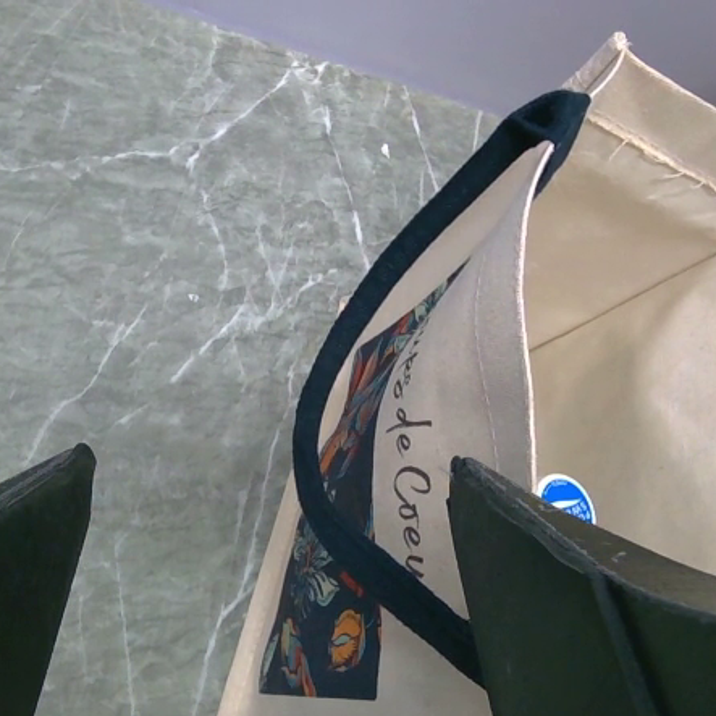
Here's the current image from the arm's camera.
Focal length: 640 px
The distance from the fingertips to the bag at <589, 338> is 33.1 centimetres.
The distance from the fingertips to the navy strap at <551, 120> is 17.9 centimetres.
